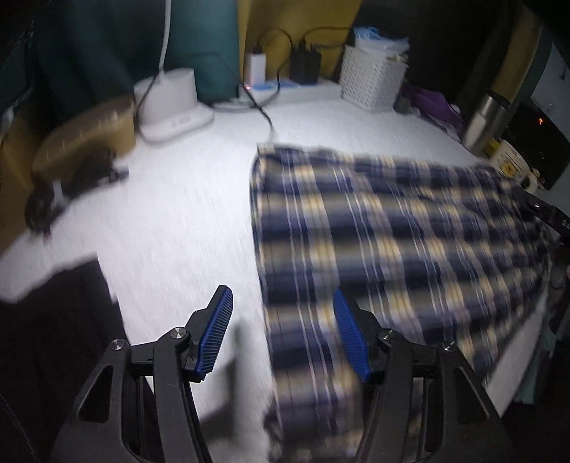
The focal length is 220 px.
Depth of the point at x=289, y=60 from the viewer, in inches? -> about 11.5 inches
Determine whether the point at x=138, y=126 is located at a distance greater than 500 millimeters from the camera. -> no
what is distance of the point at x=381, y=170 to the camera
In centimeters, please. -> about 20.9 centimeters
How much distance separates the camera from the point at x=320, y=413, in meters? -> about 0.092 meters
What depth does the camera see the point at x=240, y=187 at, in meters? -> about 0.200 meters
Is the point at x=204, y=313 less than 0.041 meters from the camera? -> no
